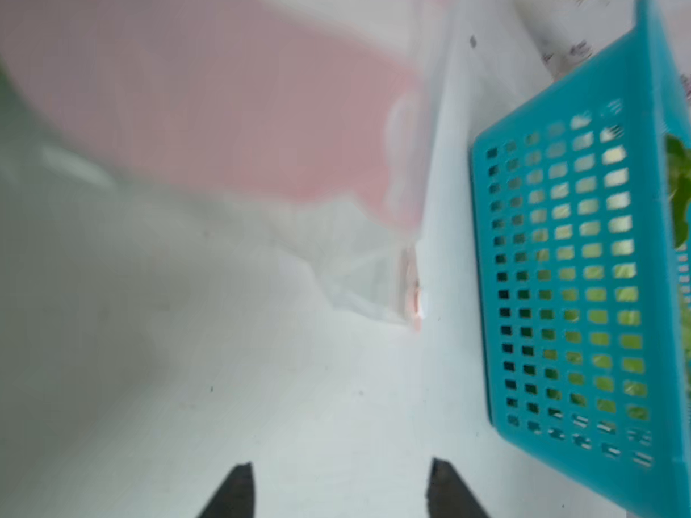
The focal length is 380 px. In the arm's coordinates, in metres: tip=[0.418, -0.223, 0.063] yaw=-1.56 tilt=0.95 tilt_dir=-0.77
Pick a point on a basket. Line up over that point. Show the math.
Basket: pixel (584, 268)
Going straight down, the gripper lands at: (239, 438)
Offset right in the picture ≈ 0.156 m
Offset up in the picture ≈ 0.063 m
Picture right, in the arm's axes = (cos(yaw), sin(yaw)) = (cos(-1.56), sin(-1.56)) = (0.011, -1.000)
Picture up, in the arm's axes = (-sin(yaw), cos(yaw)) = (1.000, 0.011)
Move = offset right · picture right + offset up · picture up = 0.156 · (0.011, -1.000) + 0.063 · (1.000, 0.011) = (0.065, -0.155) m
Target = tip + move = (0.418, -0.223) + (0.065, -0.155) = (0.483, -0.378) m
Length of the move = √(0.065² + (-0.155)²) = 0.168 m
Lined up before the move (within 0.02 m)? 0.168 ≥ 0.02, so no
